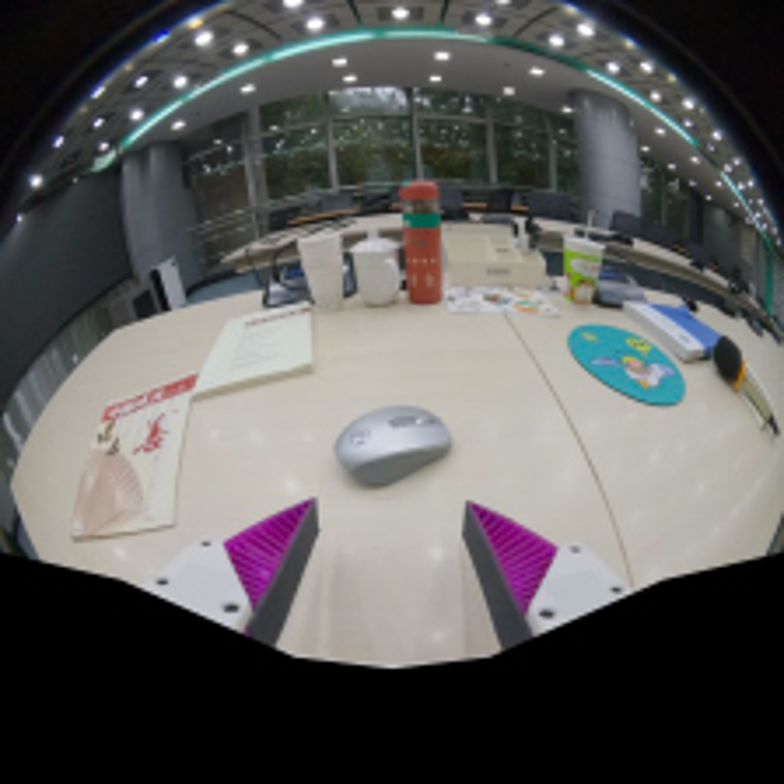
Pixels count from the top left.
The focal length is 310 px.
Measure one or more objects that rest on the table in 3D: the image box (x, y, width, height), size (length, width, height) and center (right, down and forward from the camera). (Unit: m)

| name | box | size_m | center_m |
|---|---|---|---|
| silver computer mouse | [336, 406, 116, 80] | [0.089, 0.052, 0.034] | [0.001, 0.046, 0.255] |

